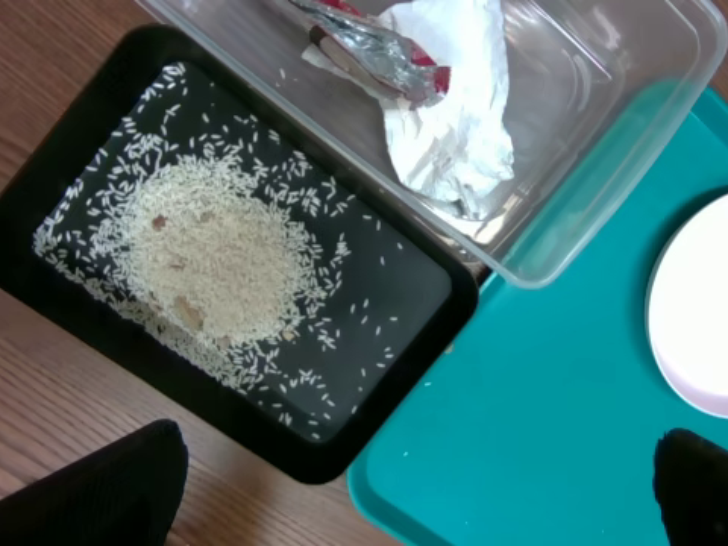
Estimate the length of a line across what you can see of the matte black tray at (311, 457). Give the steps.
Real span ≈ 29.5 cm
Edge pixels: (53, 130), (397, 401)
Span in the image = √((397 - 53)² + (401 - 130)²) = 438 px
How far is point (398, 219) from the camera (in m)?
0.354
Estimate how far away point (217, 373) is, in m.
0.354
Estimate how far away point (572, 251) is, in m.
0.265
